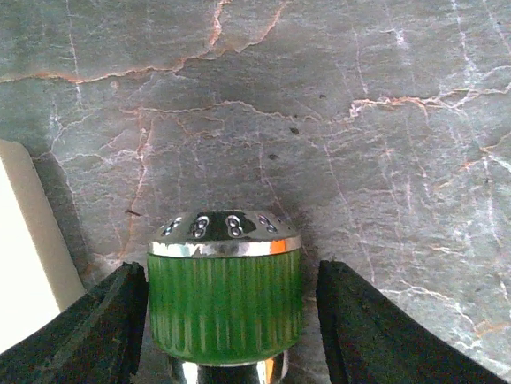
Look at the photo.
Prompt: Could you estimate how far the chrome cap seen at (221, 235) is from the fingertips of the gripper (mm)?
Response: 24

